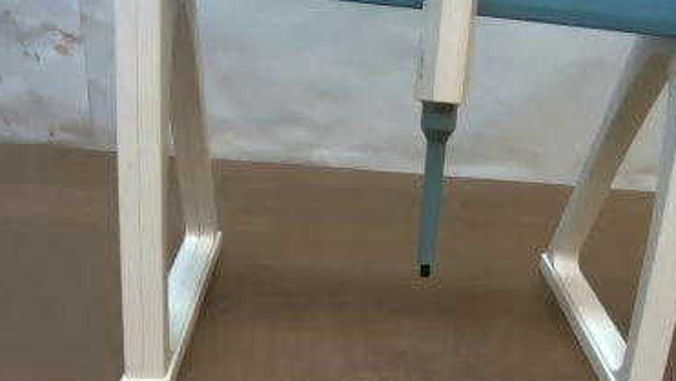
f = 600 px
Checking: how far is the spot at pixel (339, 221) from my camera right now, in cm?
Maybe 52.7 cm.
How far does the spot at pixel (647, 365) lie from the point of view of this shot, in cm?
Looks like 32.1 cm.
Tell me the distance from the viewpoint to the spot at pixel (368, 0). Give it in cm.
Approximately 30.1 cm.
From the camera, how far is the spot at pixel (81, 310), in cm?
Roughly 39.3 cm.
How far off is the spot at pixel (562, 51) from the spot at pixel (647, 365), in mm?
Roughly 360 mm in a straight line.
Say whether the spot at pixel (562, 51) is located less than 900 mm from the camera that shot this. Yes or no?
Yes
